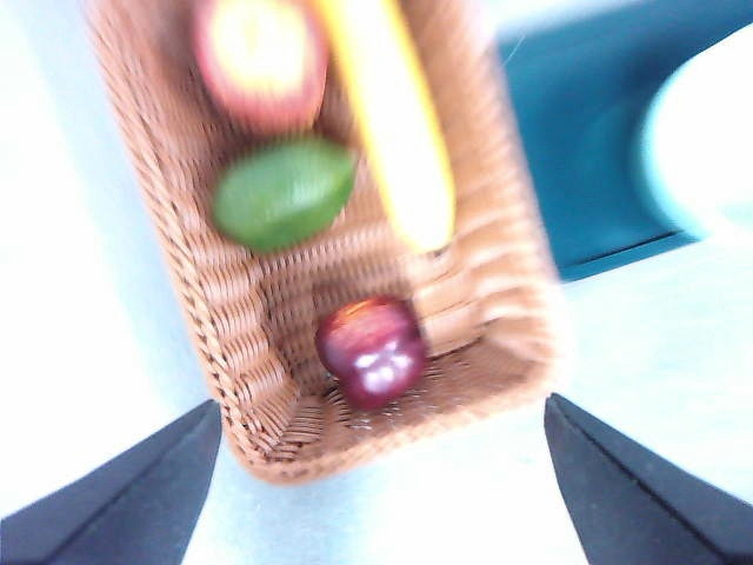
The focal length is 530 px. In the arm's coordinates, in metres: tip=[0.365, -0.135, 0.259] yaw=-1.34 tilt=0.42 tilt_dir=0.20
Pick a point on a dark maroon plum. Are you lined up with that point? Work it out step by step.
Dark maroon plum: at (370, 344)
Where the gripper would land: (384, 354)
Offset right in the image ≈ -0.008 m
Offset up in the image ≈ 0.006 m
Image right, in the arm's axes = (cos(yaw), sin(yaw)) = (cos(-1.34), sin(-1.34)) = (0.229, -0.973)
Image up, in the arm's axes = (-sin(yaw), cos(yaw)) = (0.973, 0.229)
Move = offset right × image right + offset up × image up = -0.008 × (0.229, -0.973) + 0.006 × (0.973, 0.229) = (0.004, 0.009) m
New position = tip + move = (0.365, -0.135) + (0.004, 0.009) = (0.369, -0.126) m
Length of the move = √(0.004² + 0.009²) = 0.010 m
Lined up (within 0.02 m)? 0.010 < 0.02, so yes
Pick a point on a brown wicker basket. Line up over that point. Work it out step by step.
Brown wicker basket: at (479, 294)
Where the gripper would land: (384, 354)
Offset right in the image ≈ 0.061 m
Offset up in the image ≈ 0.035 m
Image right, in the arm's axes = (cos(yaw), sin(yaw)) = (cos(-1.34), sin(-1.34)) = (0.229, -0.973)
Image up, in the arm's axes = (-sin(yaw), cos(yaw)) = (0.973, 0.229)
Move = offset right × image right + offset up × image up = 0.061 × (0.229, -0.973) + 0.035 × (0.973, 0.229) = (0.048, -0.051) m
New position = tip + move = (0.365, -0.135) + (0.048, -0.051) = (0.413, -0.186) m
Length of the move = √(0.048² + (-0.051)²) = 0.070 m
Lined up before moving (within 0.02 m)? 0.070 ≥ 0.02, so no
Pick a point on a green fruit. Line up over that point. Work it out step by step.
Green fruit: at (284, 193)
Where the gripper would land: (384, 354)
Offset right in the image ≈ -0.054 m
Offset up in the image ≈ 0.089 m
Image right, in the arm's axes = (cos(yaw), sin(yaw)) = (cos(-1.34), sin(-1.34)) = (0.229, -0.973)
Image up, in the arm's axes = (-sin(yaw), cos(yaw)) = (0.973, 0.229)
Move = offset right × image right + offset up × image up = -0.054 × (0.229, -0.973) + 0.089 × (0.973, 0.229) = (0.074, 0.073) m
New position = tip + move = (0.365, -0.135) + (0.074, 0.073) = (0.439, -0.062) m
Length of the move = √(0.074² + 0.073²) = 0.104 m
Lined up before moving (within 0.02 m)? 0.104 ≥ 0.02, so no
